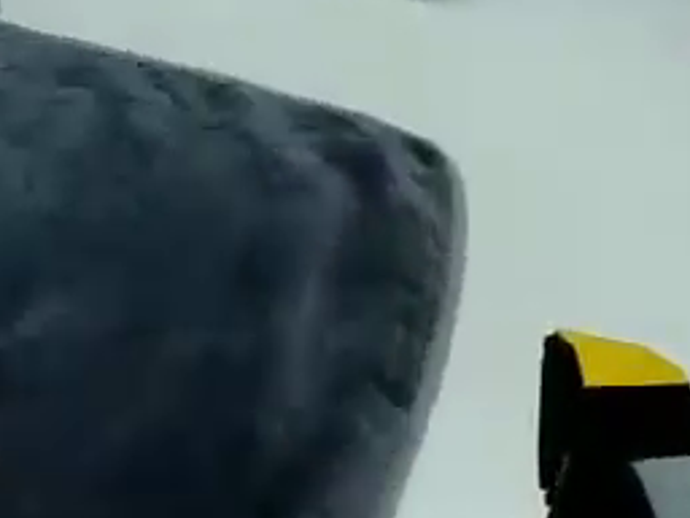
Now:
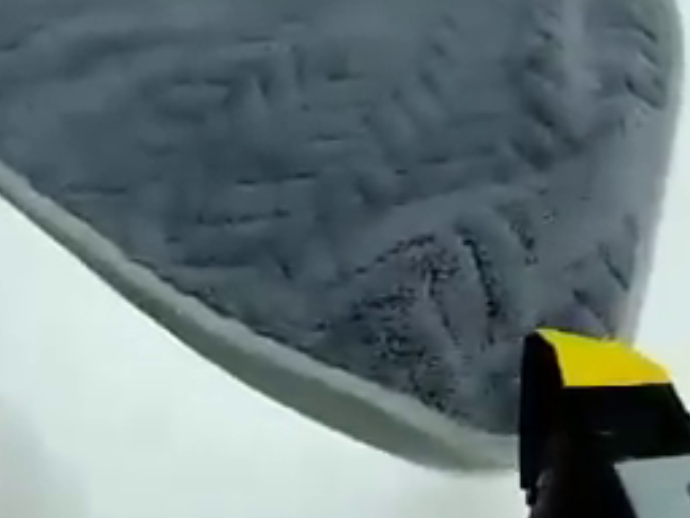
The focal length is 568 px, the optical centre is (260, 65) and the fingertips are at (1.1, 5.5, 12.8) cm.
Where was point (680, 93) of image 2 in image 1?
[447, 345]
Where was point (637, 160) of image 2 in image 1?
[355, 488]
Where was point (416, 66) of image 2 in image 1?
[107, 380]
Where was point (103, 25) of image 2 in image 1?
out of view
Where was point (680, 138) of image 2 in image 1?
[436, 413]
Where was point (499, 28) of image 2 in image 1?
[219, 307]
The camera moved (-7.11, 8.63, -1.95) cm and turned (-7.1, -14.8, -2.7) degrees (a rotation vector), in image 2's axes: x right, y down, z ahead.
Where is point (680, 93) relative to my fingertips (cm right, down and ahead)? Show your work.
Same point in image 1: (447, 345)
Lens distortion: too large to triangulate
Estimated depth ≈ 20.5 cm
Right of the camera ≈ 18.9 cm
Down from the camera ≈ 1.2 cm
From the fingertips = (right, down, depth) − fingertips = (18.9, 1.2, 20.5) − (1.1, 5.5, 12.8) = (17.8, -4.3, 7.7) cm
Between the fingers? no
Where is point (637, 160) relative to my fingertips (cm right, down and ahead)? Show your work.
Same point in image 1: (355, 488)
Lens distortion: too large to triangulate
Estimated depth ≈ 16.6 cm
Right of the camera ≈ 13.2 cm
Down from the camera ≈ 3.3 cm
From the fingertips = (right, down, depth) − fingertips = (13.2, 3.3, 16.6) − (1.1, 5.5, 12.8) = (12.1, -2.2, 3.8) cm
Between the fingers? no
